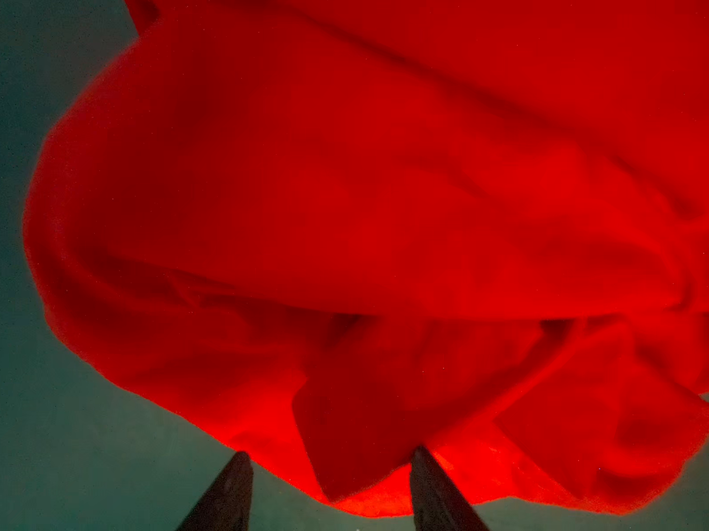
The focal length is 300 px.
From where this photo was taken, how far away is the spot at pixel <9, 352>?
About 162 mm.
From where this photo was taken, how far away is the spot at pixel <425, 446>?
About 93 mm.
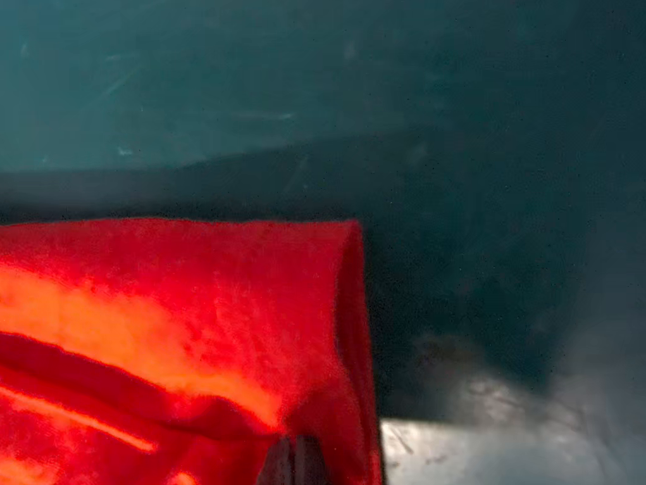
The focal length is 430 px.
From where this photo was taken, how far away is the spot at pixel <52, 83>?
About 93 mm.
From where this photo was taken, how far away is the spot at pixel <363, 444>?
About 93 mm.
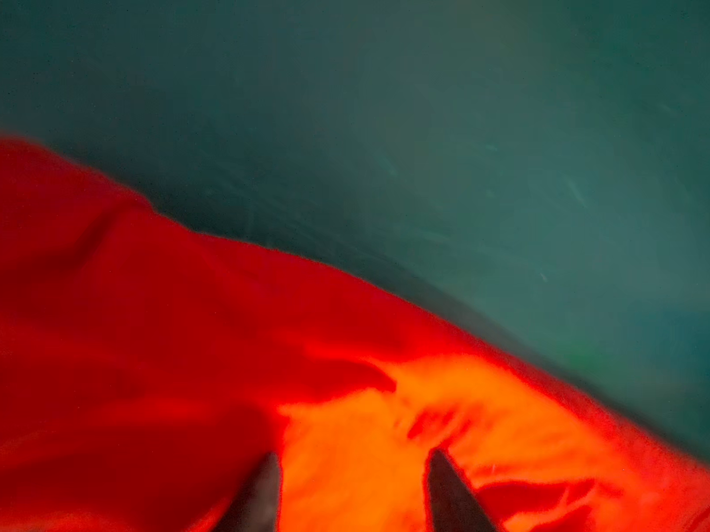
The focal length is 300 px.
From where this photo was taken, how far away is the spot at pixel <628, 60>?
About 115 mm.
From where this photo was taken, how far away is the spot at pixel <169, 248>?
About 79 mm.
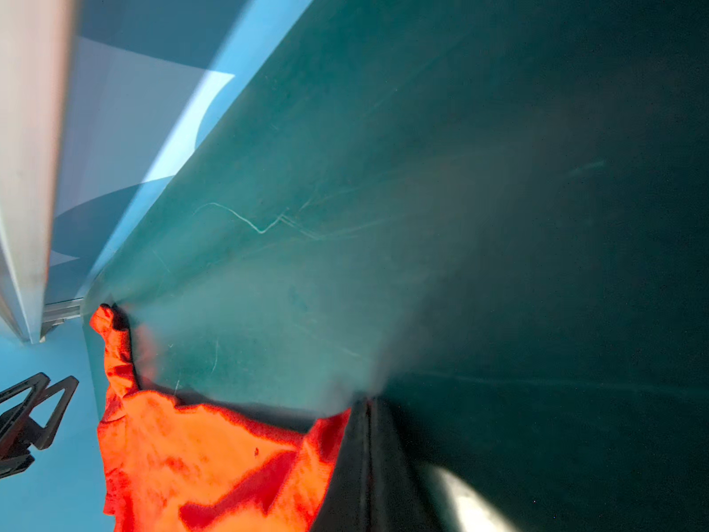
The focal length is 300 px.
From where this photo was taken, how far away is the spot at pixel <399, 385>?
About 92 mm.
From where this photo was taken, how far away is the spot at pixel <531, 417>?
About 67 mm.
